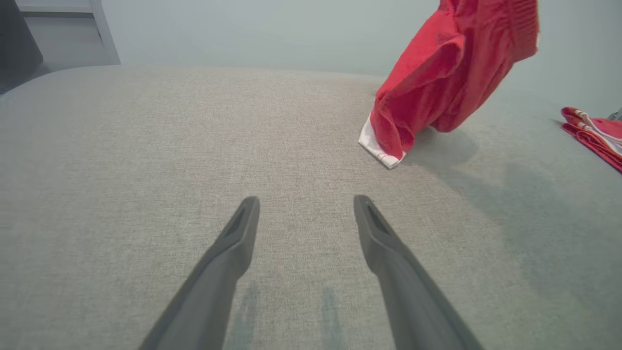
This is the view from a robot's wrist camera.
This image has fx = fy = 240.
What's the camera depth reading for pixel (184, 91)? Reply in plain English. Answer: Somewhere near 11.9 inches.
is pixel (280, 86) more distant from the lens than pixel (408, 110)
True or false? Answer: true
Is pixel (429, 235) at less than 20 inches from the camera? True or false? Answer: true
I'd like the distance from the camera to pixel (134, 236). Reply in plain English. Answer: Looks like 6.2 inches.
Compute the depth of pixel (63, 229) in camera coordinates. Reply in plain English. Answer: Around 6.0 inches.
